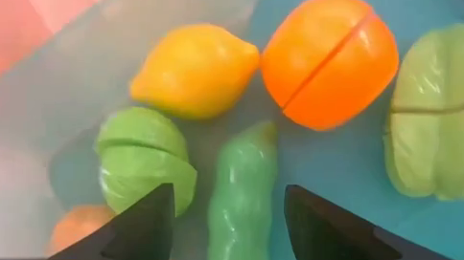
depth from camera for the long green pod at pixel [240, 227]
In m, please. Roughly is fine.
Its depth is about 0.13 metres.

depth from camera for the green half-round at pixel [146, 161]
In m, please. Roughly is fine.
Its depth is about 0.13 metres.

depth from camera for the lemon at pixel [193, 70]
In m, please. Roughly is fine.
Its depth is about 0.13 metres.

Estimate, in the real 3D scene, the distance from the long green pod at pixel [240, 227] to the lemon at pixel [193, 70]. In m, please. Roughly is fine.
I'd say 0.07 metres.

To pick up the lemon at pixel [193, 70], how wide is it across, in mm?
Close to 45 millimetres.

